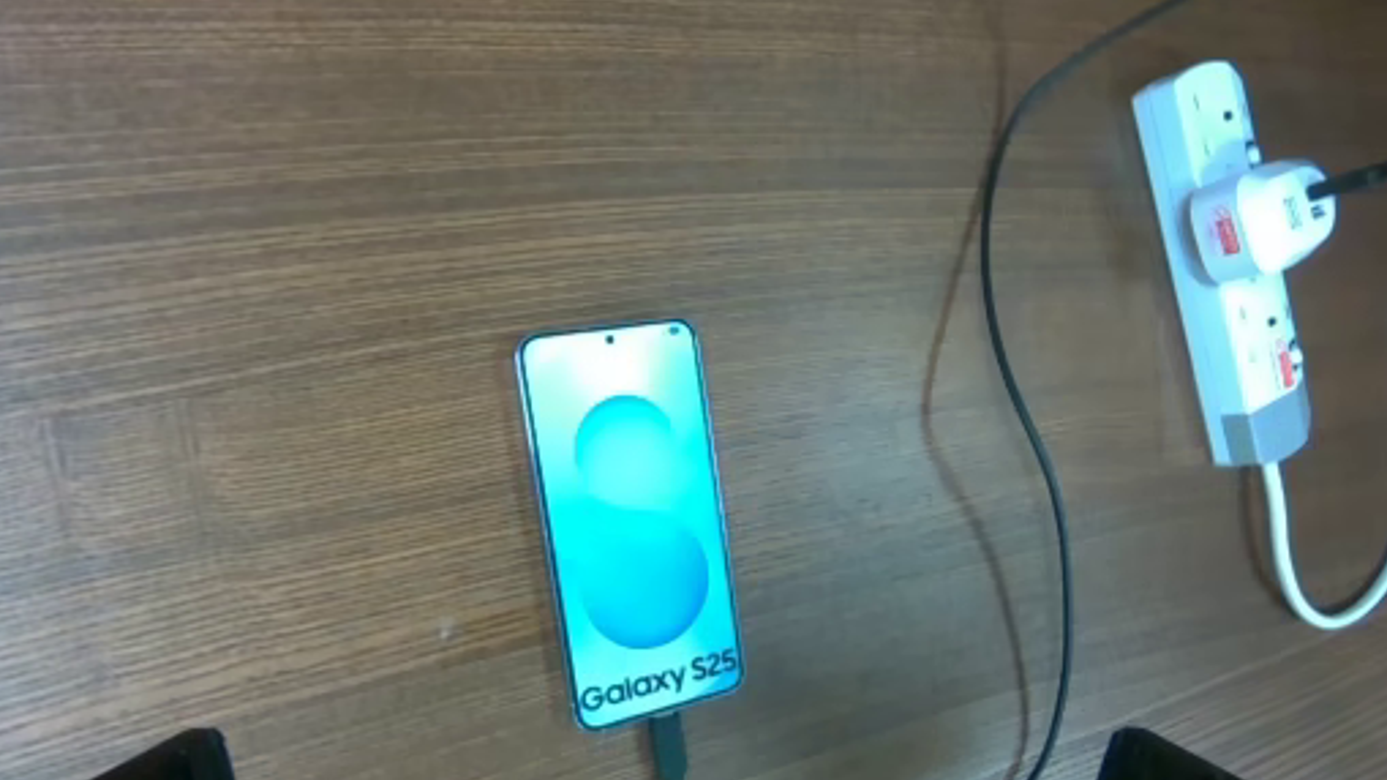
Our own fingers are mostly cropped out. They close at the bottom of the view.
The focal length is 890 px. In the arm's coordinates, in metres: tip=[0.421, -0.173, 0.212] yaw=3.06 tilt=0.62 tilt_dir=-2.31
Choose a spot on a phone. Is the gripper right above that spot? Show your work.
Phone: at (611, 388)
Where the gripper would land: (402, 572)
Error right in the image ≈ 0.072 m
Error up in the image ≈ 0.066 m
Image right, in the arm's axes = (cos(yaw), sin(yaw)) = (cos(3.06), sin(3.06)) = (-0.997, 0.082)
Image up, in the arm's axes = (-sin(yaw), cos(yaw)) = (-0.082, -0.997)
Move = error right × image right + error up × image up = 0.072 × (-0.997, 0.082) + 0.066 × (-0.082, -0.997) = (-0.077, -0.060) m
Target = tip + move = (0.421, -0.173) + (-0.077, -0.060) = (0.344, -0.233) m
Distance to move = √((-0.077)² + (-0.060)²) = 0.098 m
Lined up (within 0.02 m)? 0.098 ≥ 0.02, so no
